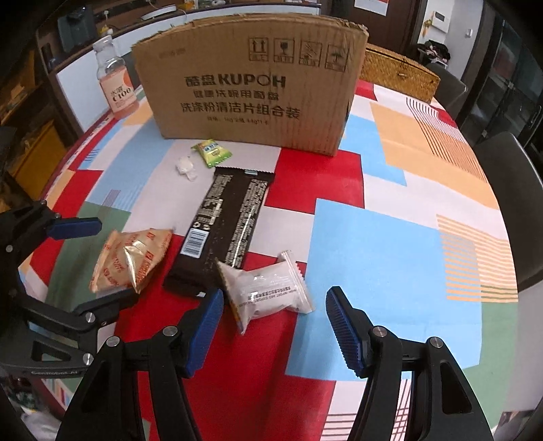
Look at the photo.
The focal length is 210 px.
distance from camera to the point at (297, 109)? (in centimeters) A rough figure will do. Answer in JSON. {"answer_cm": 17}
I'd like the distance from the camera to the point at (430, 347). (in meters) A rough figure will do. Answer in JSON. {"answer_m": 0.06}
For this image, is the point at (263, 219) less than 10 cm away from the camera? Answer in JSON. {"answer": false}
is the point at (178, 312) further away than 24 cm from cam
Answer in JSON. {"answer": false}
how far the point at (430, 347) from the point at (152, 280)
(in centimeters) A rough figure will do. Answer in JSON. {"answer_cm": 19}
